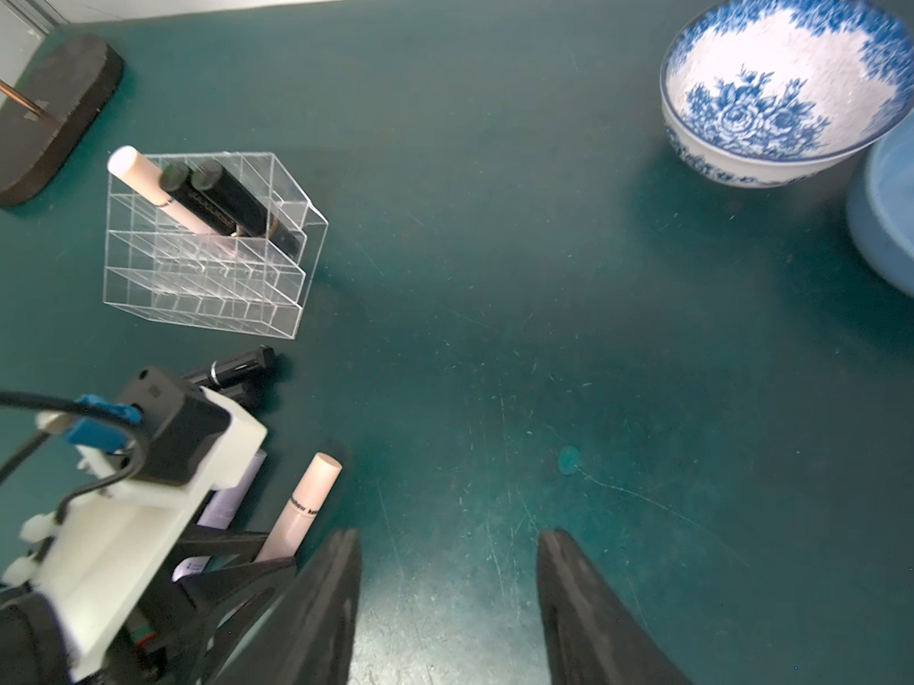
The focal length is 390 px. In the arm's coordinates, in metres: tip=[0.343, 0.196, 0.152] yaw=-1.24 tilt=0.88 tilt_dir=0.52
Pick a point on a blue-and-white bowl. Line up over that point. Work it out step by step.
Blue-and-white bowl: pixel (787, 88)
Spot straight below the gripper: (494, 526)
Offset right in the image: about 0.198 m
Offset up in the image: about 0.240 m
Image right, in the arm's axes = (cos(yaw), sin(yaw)) = (cos(-1.24), sin(-1.24)) = (0.325, -0.946)
Image up, in the arm's axes = (-sin(yaw), cos(yaw)) = (0.946, 0.325)
Move = offset right * image right + offset up * image up = 0.198 * (0.325, -0.946) + 0.240 * (0.946, 0.325) = (0.291, -0.109) m
Target = tip + move = (0.343, 0.196) + (0.291, -0.109) = (0.634, 0.087) m
Length of the move = sqrt(0.291^2 + (-0.109)^2) = 0.311 m
Lined up before the move (within 0.02 m)? 0.311 >= 0.02, so no
